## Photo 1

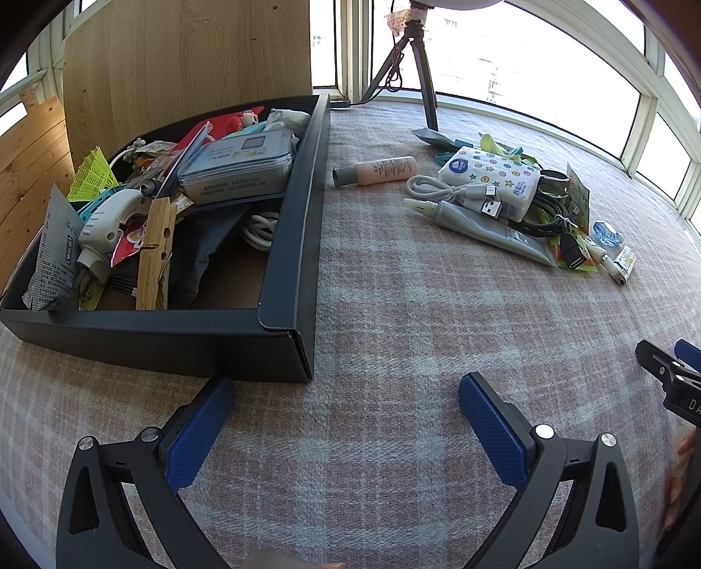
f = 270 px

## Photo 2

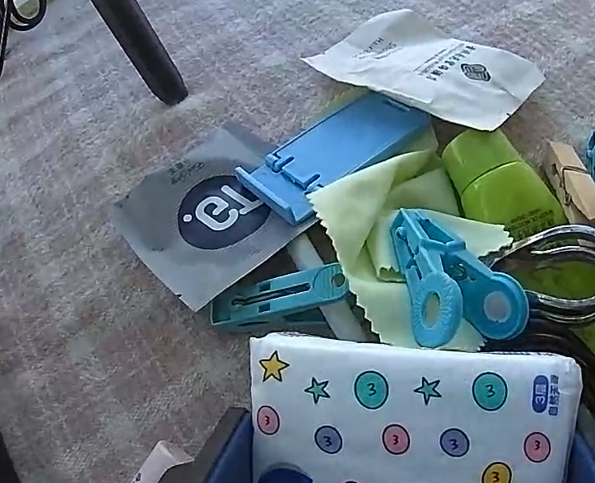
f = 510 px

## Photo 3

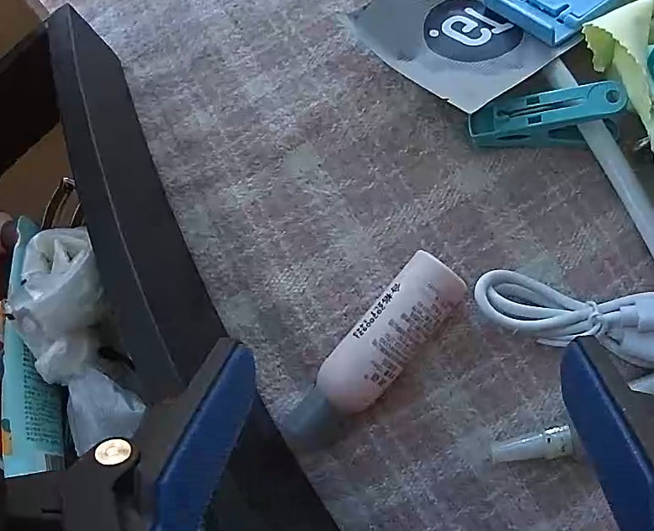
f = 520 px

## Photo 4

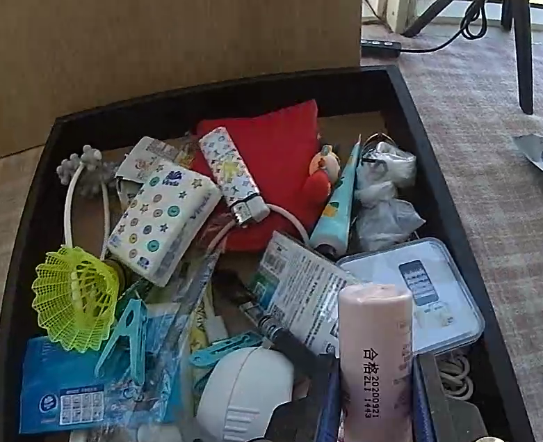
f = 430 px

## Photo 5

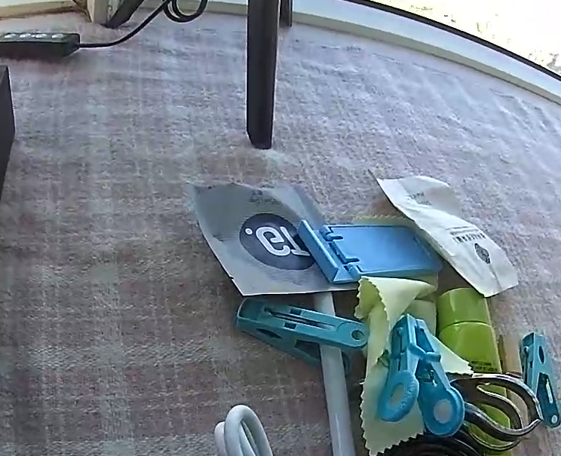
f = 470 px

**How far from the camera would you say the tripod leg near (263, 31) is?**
Somewhere near 0.248 m.

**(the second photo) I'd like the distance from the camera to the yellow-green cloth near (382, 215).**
0.160 m, roughly.

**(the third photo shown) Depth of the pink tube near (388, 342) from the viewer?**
Its depth is about 0.150 m.

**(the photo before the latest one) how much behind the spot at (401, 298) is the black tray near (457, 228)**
Something like 0.142 m.

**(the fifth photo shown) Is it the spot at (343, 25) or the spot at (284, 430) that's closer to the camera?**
The spot at (284, 430), it seems.

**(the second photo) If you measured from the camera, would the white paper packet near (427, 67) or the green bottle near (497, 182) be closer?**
The green bottle sits closer.

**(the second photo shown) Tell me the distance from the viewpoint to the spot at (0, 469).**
Roughly 0.161 m from the viewpoint.

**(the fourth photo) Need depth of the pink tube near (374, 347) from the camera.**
Maybe 0.103 m.

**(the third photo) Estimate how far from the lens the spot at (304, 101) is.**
0.194 m from the camera.

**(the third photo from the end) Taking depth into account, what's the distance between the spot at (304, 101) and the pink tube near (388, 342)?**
roughly 0.100 m

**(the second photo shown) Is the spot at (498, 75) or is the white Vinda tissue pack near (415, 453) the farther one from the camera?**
The spot at (498, 75) is the farther one.

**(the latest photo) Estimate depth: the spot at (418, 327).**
It's about 0.185 m away.

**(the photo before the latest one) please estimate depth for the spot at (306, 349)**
The spot at (306, 349) sits about 0.214 m away.

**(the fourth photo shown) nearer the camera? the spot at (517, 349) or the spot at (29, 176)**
That's the spot at (517, 349).

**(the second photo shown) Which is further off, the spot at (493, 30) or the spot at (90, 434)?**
Farther: the spot at (493, 30)

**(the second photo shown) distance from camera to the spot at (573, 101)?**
About 0.209 m.

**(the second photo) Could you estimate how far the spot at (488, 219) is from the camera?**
Depth: 0.166 m.

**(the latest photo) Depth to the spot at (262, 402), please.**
That's 0.177 m.

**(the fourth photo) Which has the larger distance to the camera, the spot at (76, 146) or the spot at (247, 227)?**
The spot at (76, 146) is deeper.

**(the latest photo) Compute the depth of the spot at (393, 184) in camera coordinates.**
0.282 m from the camera.

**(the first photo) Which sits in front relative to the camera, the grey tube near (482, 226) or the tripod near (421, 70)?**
The grey tube, it seems.

